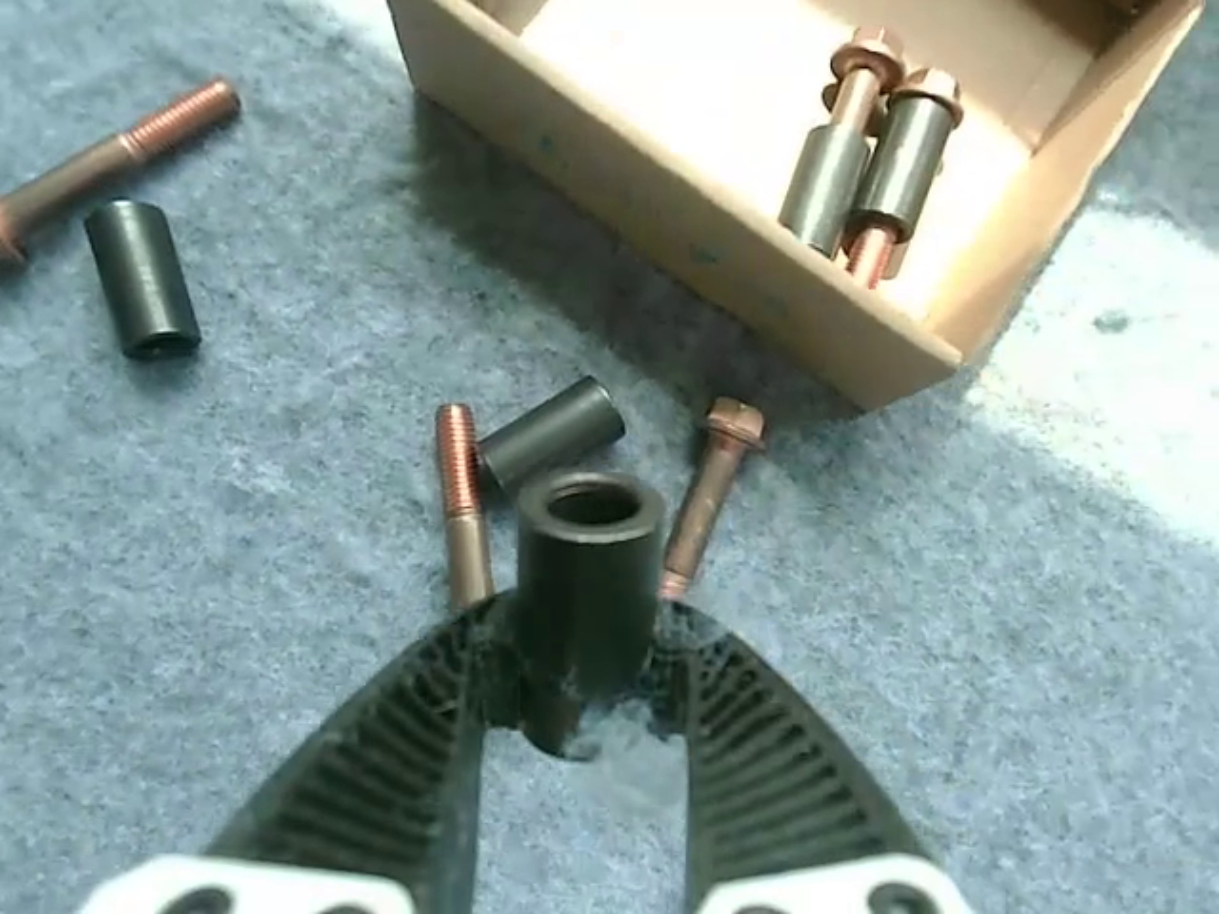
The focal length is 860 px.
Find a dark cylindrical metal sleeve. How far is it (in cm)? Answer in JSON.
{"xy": [578, 419], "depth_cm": 21.2}
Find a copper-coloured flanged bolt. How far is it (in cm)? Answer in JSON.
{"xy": [734, 423], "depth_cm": 21.5}
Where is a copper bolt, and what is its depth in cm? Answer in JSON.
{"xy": [214, 103], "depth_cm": 22.1}
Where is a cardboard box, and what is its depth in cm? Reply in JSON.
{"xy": [667, 113], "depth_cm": 23.9}
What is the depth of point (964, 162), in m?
0.25
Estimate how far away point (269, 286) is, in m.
0.22
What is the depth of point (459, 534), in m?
0.21
